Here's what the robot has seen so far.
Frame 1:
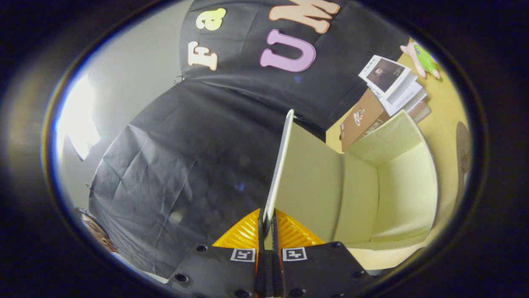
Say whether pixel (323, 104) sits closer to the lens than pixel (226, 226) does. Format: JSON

{"value": false}

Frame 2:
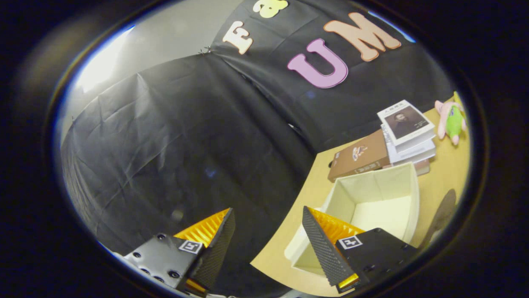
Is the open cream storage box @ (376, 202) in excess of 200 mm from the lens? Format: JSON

{"value": true}

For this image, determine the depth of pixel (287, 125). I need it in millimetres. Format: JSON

{"value_mm": 935}

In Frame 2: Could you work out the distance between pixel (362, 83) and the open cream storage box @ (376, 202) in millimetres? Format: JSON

{"value_mm": 688}

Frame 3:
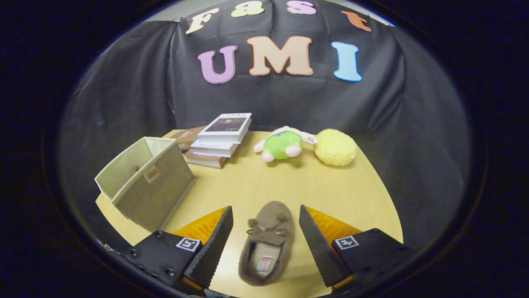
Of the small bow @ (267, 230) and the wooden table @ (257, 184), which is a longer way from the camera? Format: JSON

{"value": "wooden table"}

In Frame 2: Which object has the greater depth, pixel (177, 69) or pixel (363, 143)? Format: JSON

{"value": "pixel (177, 69)"}

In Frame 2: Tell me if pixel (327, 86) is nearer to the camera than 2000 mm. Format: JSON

{"value": true}

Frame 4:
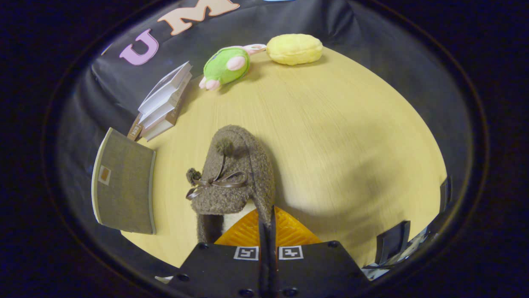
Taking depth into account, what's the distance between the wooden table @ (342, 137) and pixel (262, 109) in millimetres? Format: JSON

{"value_mm": 163}

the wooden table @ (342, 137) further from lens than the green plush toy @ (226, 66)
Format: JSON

{"value": false}

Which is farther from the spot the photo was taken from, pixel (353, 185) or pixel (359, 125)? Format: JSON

{"value": "pixel (359, 125)"}

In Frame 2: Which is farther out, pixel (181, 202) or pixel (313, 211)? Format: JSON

{"value": "pixel (181, 202)"}

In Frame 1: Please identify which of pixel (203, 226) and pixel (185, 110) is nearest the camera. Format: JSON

{"value": "pixel (203, 226)"}

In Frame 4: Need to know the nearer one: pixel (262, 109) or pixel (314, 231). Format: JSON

{"value": "pixel (314, 231)"}

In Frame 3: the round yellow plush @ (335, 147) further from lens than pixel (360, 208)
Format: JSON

{"value": true}

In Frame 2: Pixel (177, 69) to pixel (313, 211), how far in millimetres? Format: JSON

{"value_mm": 1122}

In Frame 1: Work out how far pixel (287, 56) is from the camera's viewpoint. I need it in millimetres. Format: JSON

{"value_mm": 660}

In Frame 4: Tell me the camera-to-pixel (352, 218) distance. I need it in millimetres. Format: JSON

{"value_mm": 133}

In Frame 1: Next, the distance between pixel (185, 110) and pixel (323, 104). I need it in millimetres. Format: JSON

{"value_mm": 927}

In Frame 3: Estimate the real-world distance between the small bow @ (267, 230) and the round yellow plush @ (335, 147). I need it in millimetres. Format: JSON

{"value_mm": 366}

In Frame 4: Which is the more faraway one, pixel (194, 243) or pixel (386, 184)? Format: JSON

{"value": "pixel (194, 243)"}

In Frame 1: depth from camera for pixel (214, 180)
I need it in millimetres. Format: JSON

{"value_mm": 611}

